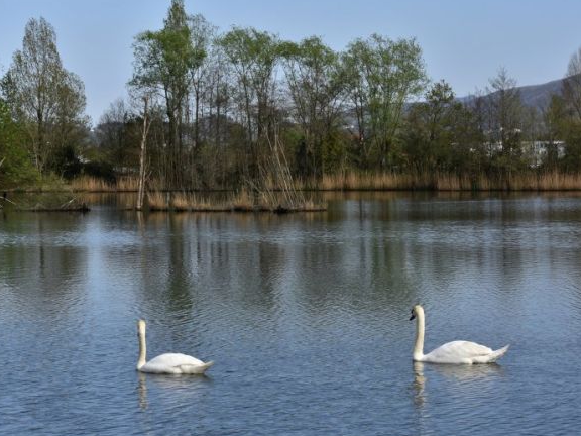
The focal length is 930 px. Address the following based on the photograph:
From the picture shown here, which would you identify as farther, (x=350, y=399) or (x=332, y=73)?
(x=332, y=73)

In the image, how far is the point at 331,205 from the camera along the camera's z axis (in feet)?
133

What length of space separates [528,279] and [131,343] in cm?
822

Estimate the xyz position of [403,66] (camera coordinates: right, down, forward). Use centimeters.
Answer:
(781, -1045, 6404)

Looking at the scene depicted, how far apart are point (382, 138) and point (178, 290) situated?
49680 millimetres

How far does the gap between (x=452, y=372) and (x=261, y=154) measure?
150ft

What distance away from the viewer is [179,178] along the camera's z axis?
175ft

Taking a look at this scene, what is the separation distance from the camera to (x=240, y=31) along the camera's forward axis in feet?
210

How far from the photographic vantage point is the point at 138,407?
9.37 metres

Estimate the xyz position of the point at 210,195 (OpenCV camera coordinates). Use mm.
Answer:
(-4151, -1175, 47977)

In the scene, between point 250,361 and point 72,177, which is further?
point 72,177

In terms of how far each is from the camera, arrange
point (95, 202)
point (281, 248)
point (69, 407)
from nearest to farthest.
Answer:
point (69, 407), point (281, 248), point (95, 202)

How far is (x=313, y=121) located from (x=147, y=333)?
52.8 metres

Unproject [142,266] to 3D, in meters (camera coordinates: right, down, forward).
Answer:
(-3.19, 1.06, 20.00)

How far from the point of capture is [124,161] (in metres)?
64.2

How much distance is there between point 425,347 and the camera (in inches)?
460

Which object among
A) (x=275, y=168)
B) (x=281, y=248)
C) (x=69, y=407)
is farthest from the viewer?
(x=275, y=168)

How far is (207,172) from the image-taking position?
181 feet

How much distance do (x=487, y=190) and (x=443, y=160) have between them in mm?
6062

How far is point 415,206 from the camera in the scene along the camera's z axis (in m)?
39.1

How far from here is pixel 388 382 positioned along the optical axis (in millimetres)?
10132

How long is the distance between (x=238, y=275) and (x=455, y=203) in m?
23.9

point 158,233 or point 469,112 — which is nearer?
point 158,233
